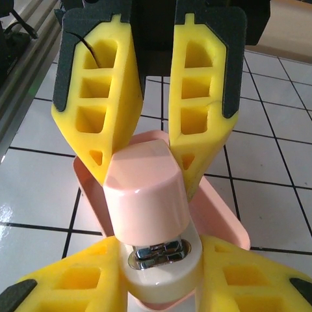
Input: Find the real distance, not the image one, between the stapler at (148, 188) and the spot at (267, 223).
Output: 307mm or so.
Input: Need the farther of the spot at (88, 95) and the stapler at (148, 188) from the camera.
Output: I think the spot at (88, 95).
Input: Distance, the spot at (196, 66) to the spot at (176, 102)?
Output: Just about 19mm.
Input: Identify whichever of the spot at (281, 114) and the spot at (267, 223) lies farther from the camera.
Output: That's the spot at (281, 114).
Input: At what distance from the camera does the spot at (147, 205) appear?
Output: The spot at (147, 205) sits about 70mm away.
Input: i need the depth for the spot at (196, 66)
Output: Looks like 101mm.
